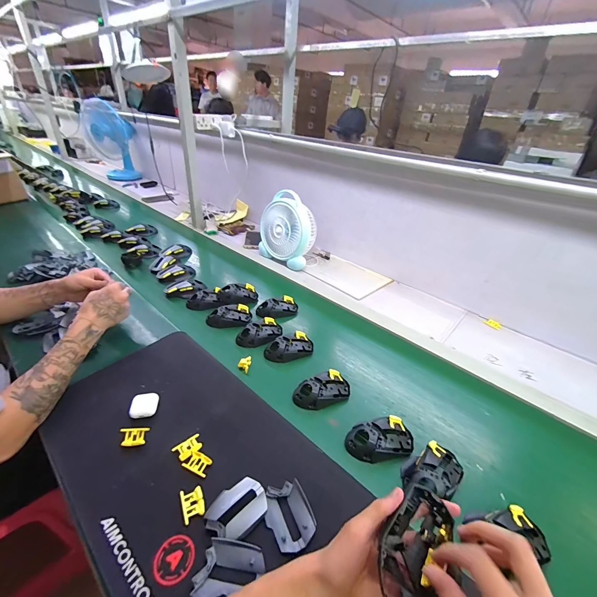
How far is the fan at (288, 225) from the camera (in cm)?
106.7
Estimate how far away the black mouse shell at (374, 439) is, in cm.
50.5
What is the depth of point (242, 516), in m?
0.39
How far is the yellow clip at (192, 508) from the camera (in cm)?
41.3
